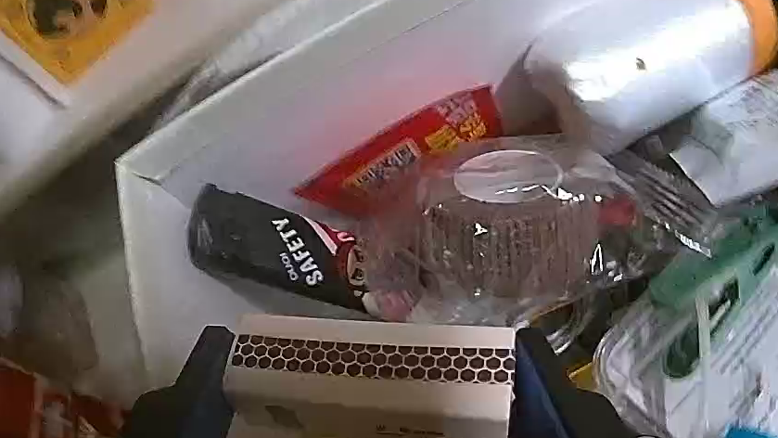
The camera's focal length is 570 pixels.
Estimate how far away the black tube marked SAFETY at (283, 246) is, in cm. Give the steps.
Physical size ~ 2.4 cm
Endpoints: (272, 286), (294, 213)
Size in the image = sqrt((294 - 272)**2 + (286 - 213)**2) = 76 px
Depth = focal length * physical size / size in the image = 570 * 2.4 / 76 = 18.0 cm
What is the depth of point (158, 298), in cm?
13.3
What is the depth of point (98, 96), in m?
0.351
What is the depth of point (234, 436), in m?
0.130
